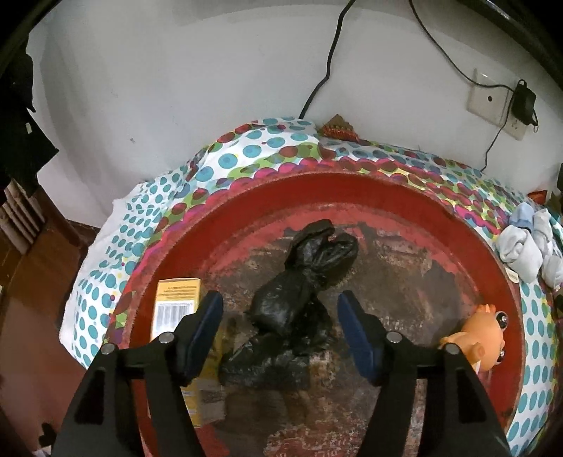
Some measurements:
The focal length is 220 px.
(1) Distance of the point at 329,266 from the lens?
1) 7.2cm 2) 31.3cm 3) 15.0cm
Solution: 3)
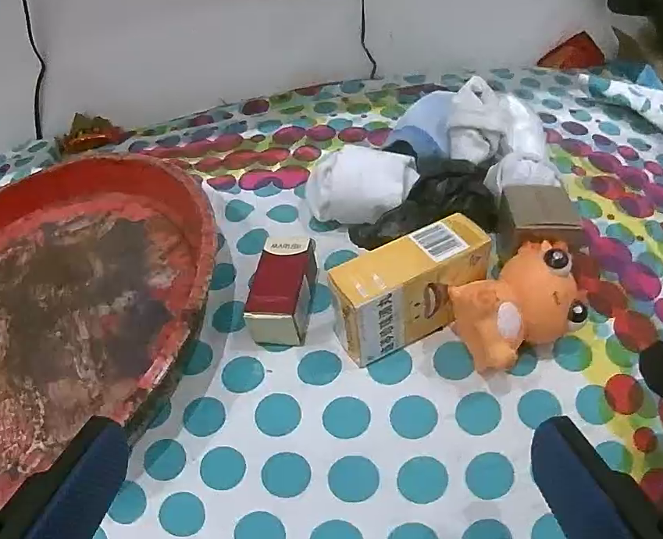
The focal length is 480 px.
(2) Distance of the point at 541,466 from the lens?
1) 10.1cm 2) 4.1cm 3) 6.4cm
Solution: 1)
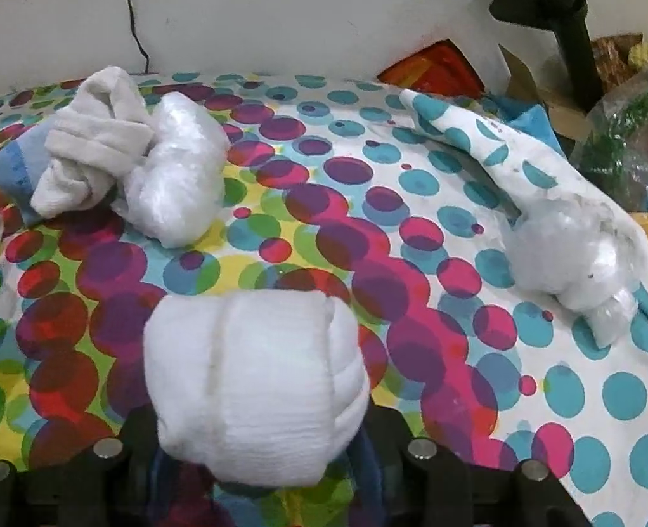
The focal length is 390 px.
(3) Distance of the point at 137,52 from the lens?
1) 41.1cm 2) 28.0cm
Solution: 2)
